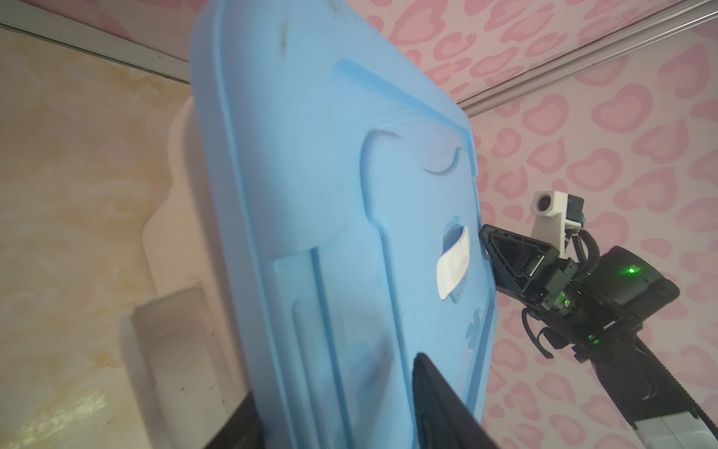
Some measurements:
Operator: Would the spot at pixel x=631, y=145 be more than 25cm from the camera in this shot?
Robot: yes
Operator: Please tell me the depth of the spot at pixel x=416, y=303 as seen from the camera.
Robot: approximately 12.3cm
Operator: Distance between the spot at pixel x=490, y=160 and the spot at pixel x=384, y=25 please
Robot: approximately 38.6cm
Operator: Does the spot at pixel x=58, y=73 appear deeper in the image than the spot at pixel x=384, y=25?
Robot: no
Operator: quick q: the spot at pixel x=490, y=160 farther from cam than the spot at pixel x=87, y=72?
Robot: yes
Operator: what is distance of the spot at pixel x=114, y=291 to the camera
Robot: approximately 19.1cm
